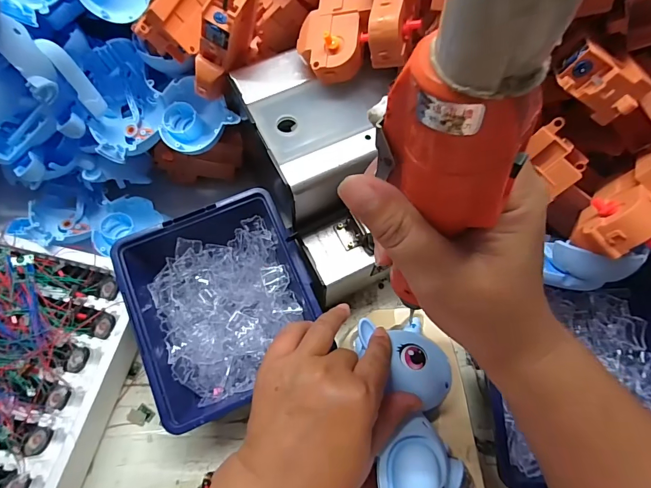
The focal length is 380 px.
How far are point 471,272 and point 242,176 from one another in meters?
0.324

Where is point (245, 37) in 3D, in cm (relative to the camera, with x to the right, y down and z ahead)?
(-6.4, -16.5, 30.3)

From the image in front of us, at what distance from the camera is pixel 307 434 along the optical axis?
0.682 ft

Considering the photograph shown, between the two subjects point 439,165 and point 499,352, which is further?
point 499,352

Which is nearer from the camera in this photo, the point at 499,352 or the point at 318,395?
the point at 499,352

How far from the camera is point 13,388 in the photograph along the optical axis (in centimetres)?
30.8

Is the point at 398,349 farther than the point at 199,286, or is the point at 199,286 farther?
the point at 199,286

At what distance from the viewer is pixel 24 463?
0.950 ft

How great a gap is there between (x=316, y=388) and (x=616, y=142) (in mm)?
275

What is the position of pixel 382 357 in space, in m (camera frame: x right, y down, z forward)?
(0.037, 0.075, 0.253)

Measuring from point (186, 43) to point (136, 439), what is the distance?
0.334 meters

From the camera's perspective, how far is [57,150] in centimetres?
36.6

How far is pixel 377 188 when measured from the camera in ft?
0.482

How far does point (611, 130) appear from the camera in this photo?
283mm

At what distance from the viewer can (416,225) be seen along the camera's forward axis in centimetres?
14.9

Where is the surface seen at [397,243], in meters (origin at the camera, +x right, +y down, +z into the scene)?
(0.028, 0.000, 0.151)

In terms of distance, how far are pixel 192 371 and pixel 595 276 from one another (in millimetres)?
316

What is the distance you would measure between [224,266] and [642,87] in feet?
1.084

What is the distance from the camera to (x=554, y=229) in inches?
12.51

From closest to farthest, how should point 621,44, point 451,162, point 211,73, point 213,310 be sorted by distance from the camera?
point 451,162 < point 621,44 < point 211,73 < point 213,310

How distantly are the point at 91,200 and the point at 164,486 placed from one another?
28.8 centimetres

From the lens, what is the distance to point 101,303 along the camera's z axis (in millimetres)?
345

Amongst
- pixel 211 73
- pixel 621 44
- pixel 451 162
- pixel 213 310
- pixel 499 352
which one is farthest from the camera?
pixel 213 310
